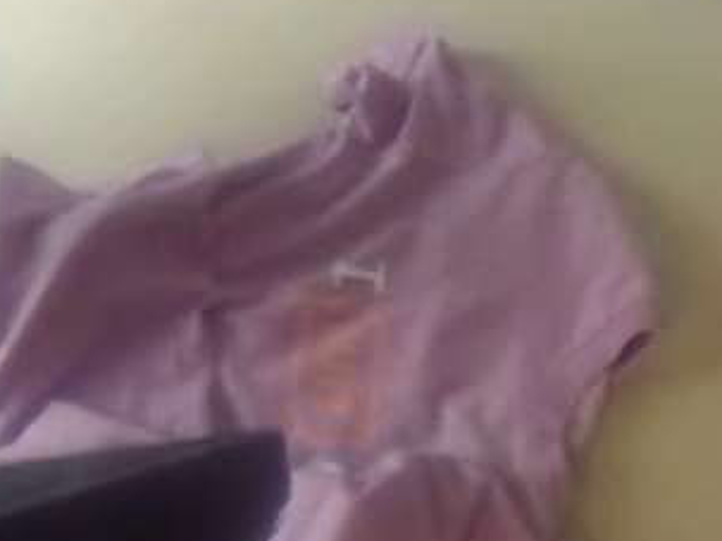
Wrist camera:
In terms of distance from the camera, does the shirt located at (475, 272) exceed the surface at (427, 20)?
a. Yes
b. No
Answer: b
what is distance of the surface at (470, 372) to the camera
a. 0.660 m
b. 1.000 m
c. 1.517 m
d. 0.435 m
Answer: d
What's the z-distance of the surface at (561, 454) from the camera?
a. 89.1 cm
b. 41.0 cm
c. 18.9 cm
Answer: b
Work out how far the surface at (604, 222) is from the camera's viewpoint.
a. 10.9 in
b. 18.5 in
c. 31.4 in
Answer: b
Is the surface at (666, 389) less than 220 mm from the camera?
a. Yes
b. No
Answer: b
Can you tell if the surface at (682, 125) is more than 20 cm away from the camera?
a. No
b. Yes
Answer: b
